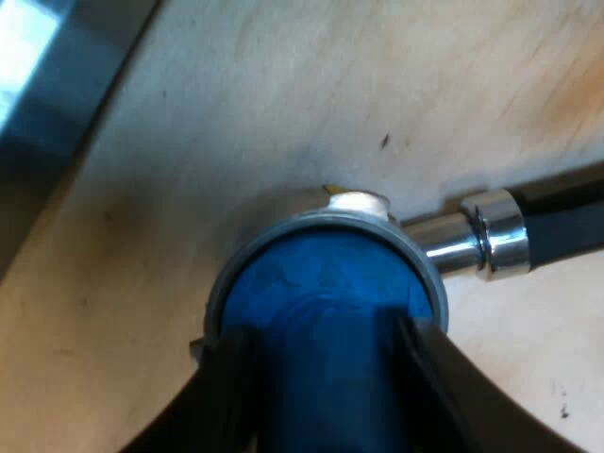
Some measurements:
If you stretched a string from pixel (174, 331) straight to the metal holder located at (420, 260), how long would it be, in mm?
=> Roughly 83 mm in a straight line.
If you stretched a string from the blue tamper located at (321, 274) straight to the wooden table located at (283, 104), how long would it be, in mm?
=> Roughly 76 mm in a straight line.
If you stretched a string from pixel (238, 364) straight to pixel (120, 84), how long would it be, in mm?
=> Roughly 111 mm in a straight line.
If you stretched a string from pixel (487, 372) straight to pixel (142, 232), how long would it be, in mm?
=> Roughly 116 mm in a straight line.
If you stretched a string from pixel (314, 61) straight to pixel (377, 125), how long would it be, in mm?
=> Roughly 27 mm in a straight line.
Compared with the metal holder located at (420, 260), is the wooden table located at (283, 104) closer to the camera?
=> no
